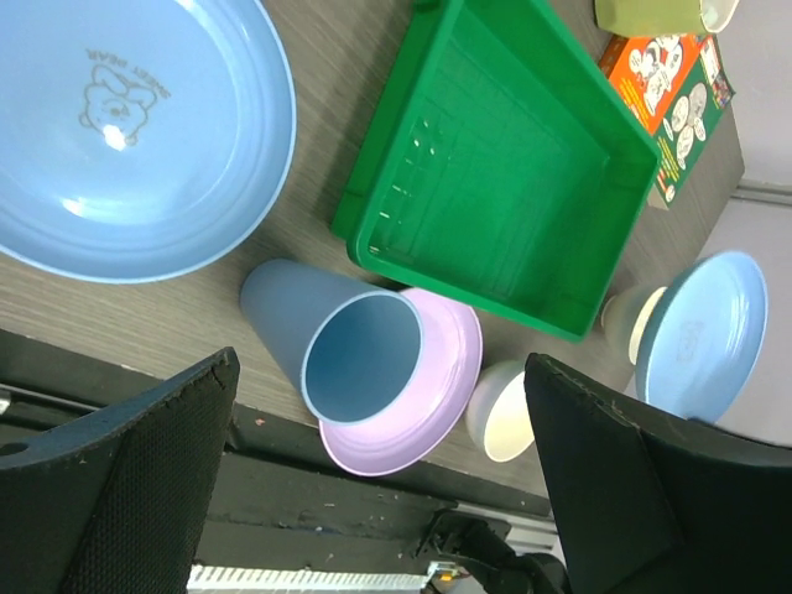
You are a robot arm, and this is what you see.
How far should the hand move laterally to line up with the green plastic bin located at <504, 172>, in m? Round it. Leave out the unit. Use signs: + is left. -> -0.12
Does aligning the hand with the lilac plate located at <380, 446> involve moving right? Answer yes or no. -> No.
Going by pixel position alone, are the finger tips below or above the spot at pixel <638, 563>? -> Above.
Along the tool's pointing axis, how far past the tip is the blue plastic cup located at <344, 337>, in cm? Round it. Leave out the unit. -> 12
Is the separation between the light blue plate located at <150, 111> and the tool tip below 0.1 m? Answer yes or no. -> No.
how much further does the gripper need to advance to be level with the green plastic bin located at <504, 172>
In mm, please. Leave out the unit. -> 333
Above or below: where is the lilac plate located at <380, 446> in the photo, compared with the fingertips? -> Below.
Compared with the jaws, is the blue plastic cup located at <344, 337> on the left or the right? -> left
